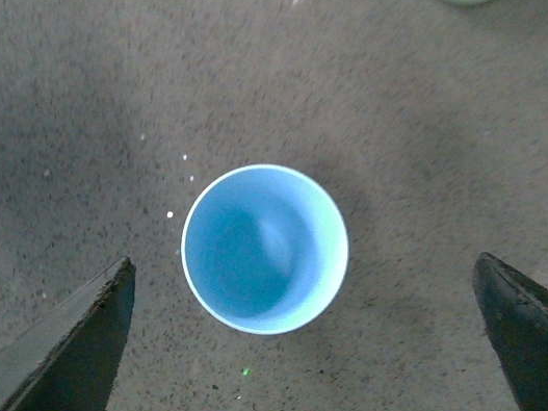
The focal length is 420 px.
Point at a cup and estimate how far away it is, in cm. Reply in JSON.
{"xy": [264, 249], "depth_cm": 28.2}
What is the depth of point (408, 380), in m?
0.274
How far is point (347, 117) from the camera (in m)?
0.327
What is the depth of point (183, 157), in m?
0.295
